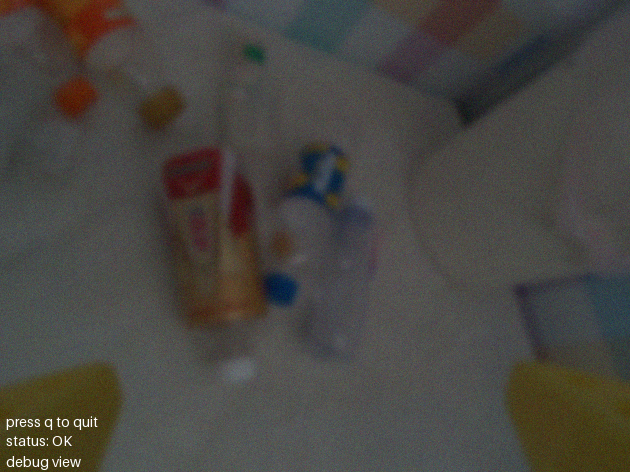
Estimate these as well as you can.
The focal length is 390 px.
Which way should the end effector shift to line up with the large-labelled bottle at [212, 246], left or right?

Left.

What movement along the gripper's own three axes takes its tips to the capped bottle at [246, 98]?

6.2 centimeters left, 2.9 centimeters up, 33.2 centimeters forward.

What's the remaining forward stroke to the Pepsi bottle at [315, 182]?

Approximately 29.4 centimeters.

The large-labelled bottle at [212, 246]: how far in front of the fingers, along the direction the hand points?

Approximately 18.8 centimeters.

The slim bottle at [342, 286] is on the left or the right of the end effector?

Right.

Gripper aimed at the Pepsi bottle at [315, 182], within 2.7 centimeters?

No.

